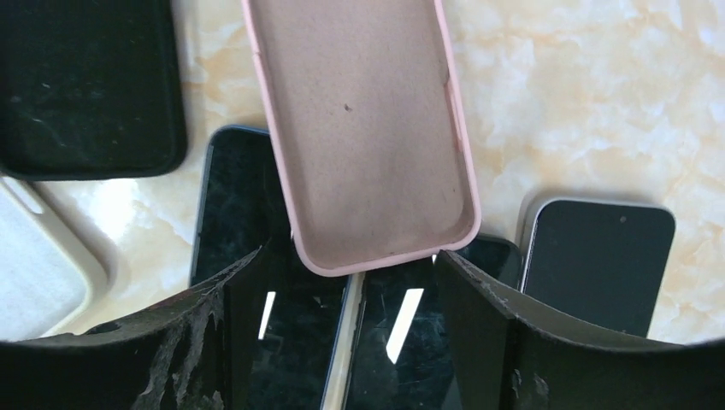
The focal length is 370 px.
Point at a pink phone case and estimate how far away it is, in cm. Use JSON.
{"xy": [368, 128], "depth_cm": 16.5}
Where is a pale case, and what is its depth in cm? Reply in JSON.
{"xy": [34, 265], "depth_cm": 16.1}
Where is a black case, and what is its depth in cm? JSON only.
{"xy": [85, 85], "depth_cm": 15.0}
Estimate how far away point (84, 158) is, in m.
0.155
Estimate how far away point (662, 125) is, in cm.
17.5
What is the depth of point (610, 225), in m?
0.171
